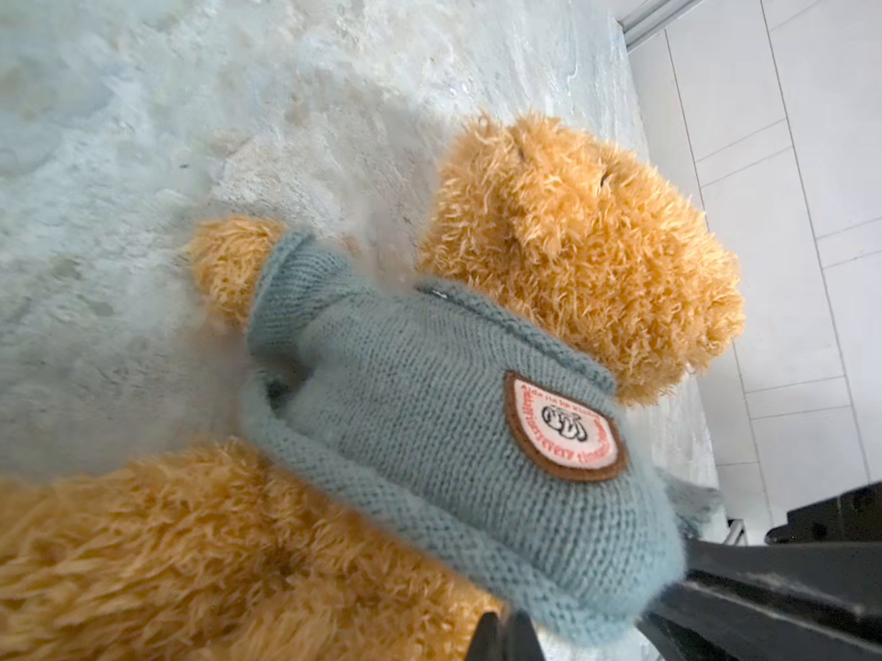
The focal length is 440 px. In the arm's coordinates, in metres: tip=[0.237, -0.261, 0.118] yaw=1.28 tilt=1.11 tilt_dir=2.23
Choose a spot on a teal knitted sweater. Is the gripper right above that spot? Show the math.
Teal knitted sweater: pixel (439, 437)
Going straight down, the gripper lands at: (497, 635)
Gap right in the image ≈ -0.014 m
Gap up in the image ≈ 0.039 m
Image right, in the arm's axes = (cos(yaw), sin(yaw)) = (cos(1.28), sin(1.28)) = (0.287, 0.958)
Image up, in the arm's axes = (-sin(yaw), cos(yaw)) = (-0.958, 0.287)
Move = gap right × image right + gap up × image up = -0.014 × (0.287, 0.958) + 0.039 × (-0.958, 0.287) = (-0.041, -0.002) m
Goal = tip + move = (0.237, -0.261) + (-0.041, -0.002) = (0.196, -0.263) m
Distance to move = √((-0.041)² + (-0.002)²) = 0.041 m
Lined up (within 0.02 m)? 0.041 ≥ 0.02, so no
